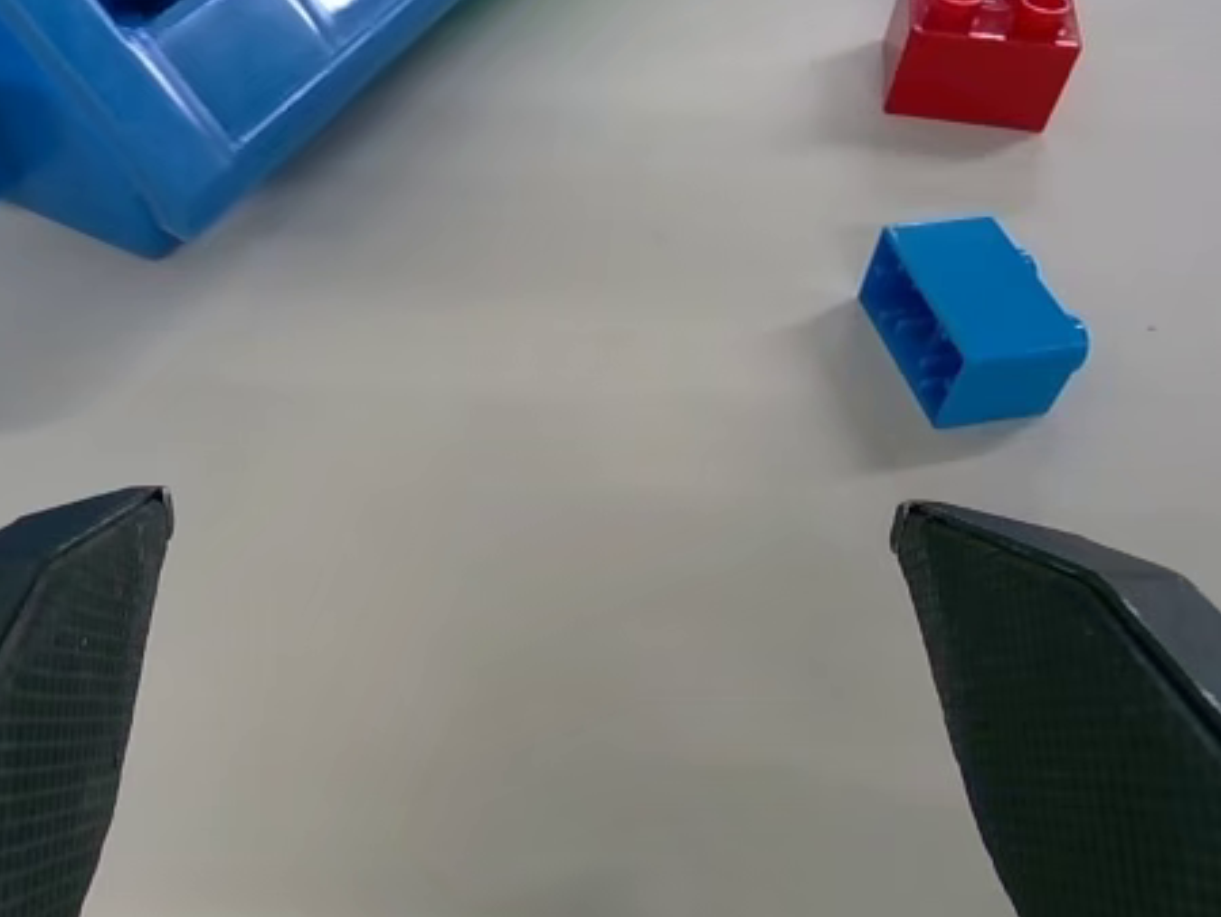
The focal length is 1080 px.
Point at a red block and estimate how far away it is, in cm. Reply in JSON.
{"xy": [983, 42], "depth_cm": 20.8}
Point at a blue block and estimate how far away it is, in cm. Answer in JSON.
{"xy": [978, 332], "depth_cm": 16.0}
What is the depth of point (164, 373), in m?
0.176
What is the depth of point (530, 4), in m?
0.247
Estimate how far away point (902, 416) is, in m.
0.169
